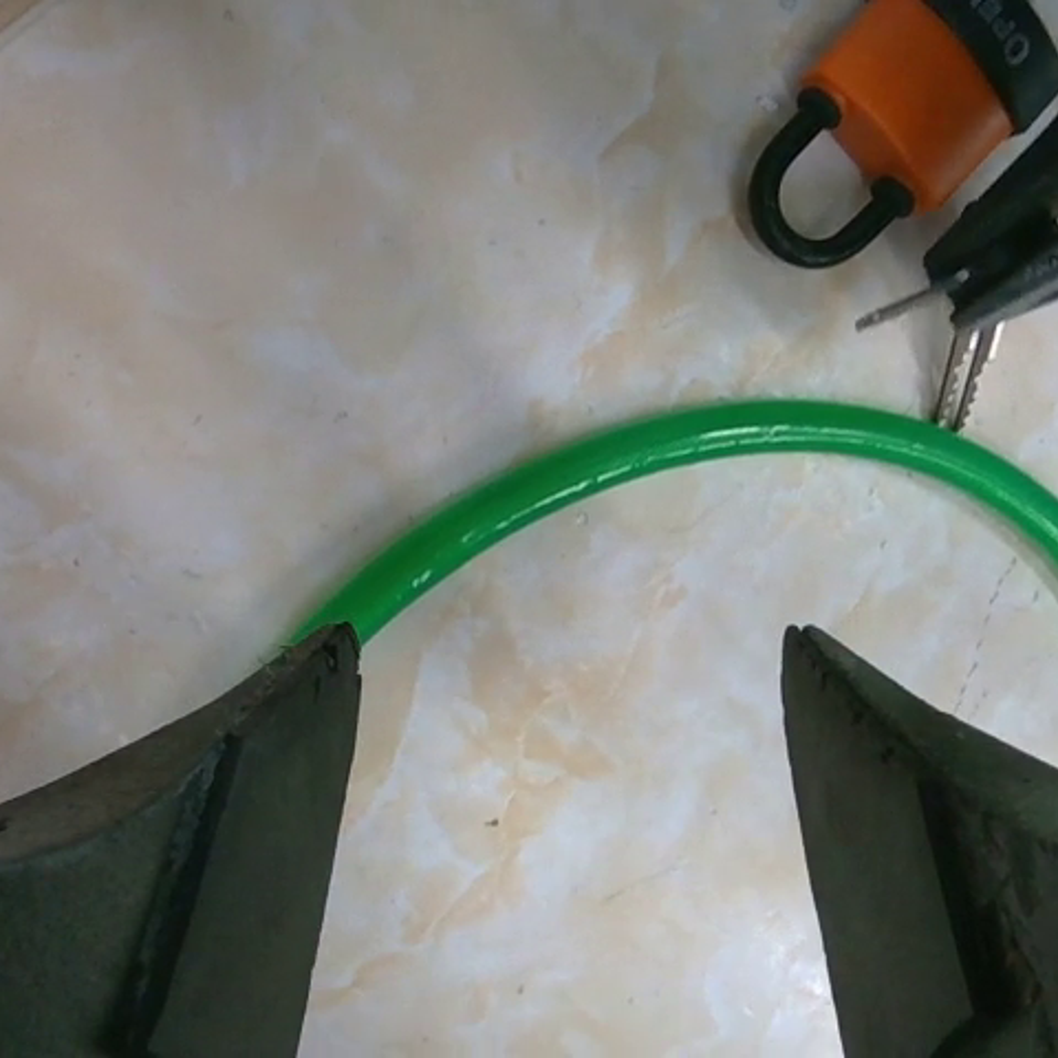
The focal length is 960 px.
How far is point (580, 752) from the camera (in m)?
0.225
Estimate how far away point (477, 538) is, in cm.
20.6
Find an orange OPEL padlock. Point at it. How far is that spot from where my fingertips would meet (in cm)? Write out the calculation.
Where the fingertips would meet: at (571, 653), depth ~ 14.9 cm
Orange OPEL padlock: at (935, 78), depth ~ 20.0 cm
Ahead = object depth - fingertip depth = 20.0 - 14.9 = 5.1 cm
Right of the fingertips ~ 7.7 cm
Down from the fingertips ~ -11.5 cm
Distance = sqrt(ahead**2 + right**2 + down**2) = sqrt(5.1**2 + 7.7**2 + (-11.5)**2) = 14.7 cm
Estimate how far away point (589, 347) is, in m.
0.212
